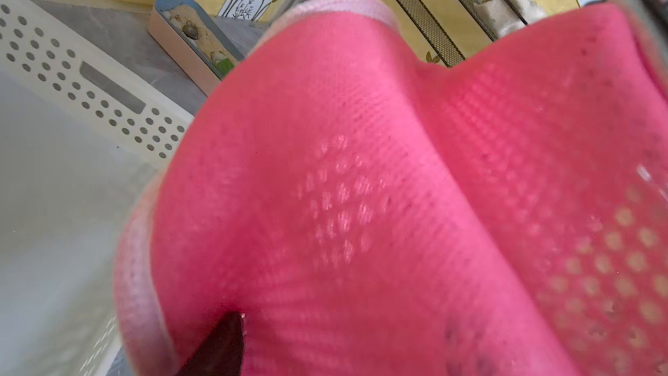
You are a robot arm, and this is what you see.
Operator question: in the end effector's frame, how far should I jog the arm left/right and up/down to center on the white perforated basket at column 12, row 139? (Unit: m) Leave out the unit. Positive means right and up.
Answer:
[-0.305, -0.057]
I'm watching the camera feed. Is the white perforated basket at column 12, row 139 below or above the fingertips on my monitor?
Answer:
above
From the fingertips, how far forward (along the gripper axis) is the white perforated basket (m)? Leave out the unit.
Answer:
0.221
